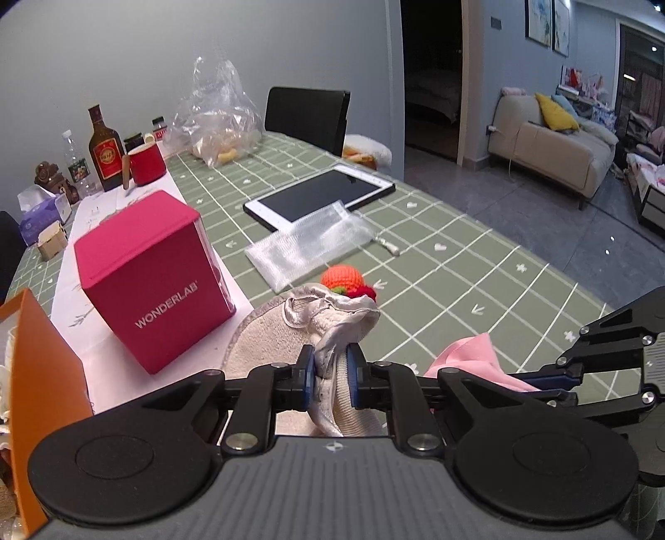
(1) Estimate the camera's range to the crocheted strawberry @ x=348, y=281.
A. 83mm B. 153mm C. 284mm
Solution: C. 284mm
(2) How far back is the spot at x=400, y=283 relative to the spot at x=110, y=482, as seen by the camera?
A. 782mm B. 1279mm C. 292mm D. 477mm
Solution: C. 292mm
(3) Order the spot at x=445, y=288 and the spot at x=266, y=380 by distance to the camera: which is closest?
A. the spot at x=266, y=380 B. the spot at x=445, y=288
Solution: A. the spot at x=266, y=380
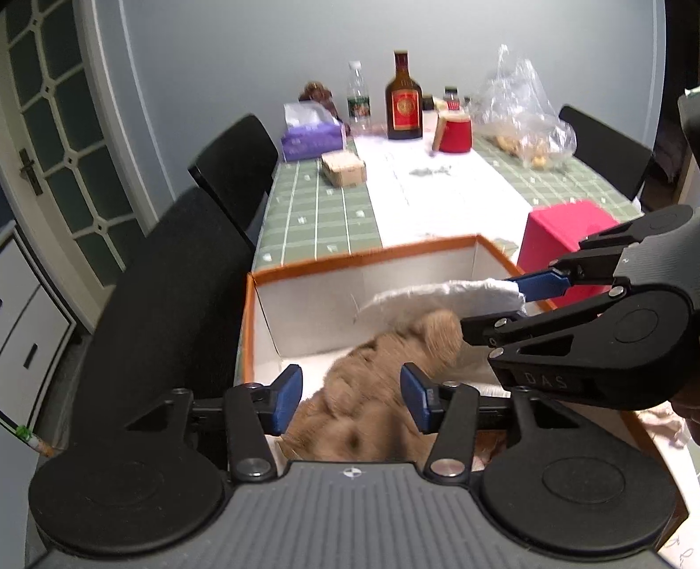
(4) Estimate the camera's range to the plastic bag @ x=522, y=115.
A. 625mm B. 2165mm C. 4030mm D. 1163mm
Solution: A. 625mm
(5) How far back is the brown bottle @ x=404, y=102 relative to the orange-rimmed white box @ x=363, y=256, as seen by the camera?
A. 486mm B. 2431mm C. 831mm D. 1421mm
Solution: A. 486mm
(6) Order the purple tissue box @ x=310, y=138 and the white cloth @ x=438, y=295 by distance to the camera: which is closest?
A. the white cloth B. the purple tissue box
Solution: A. the white cloth
